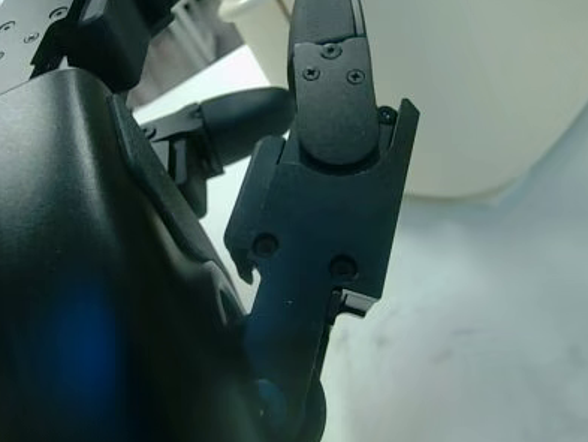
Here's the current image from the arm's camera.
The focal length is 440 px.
Between the spot at pixel [584, 180] and the toaster seen at [484, 8], the more distant from the lens is the spot at pixel [584, 180].
The photo places the spot at pixel [540, 264] at a depth of 0.183 meters.
The spot at pixel [479, 247] appears at a camera distance of 0.201 meters.
The spot at pixel [394, 65] has a depth from the camera of 0.170 meters.
From where the picture was taken, the spot at pixel [578, 285] is about 0.172 meters away.
